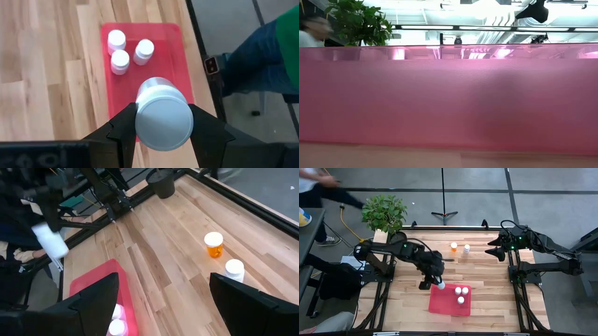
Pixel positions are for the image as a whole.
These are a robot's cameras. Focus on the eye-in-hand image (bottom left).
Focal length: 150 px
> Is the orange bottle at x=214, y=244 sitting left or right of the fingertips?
right
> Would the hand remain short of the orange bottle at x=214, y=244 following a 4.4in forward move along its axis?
yes
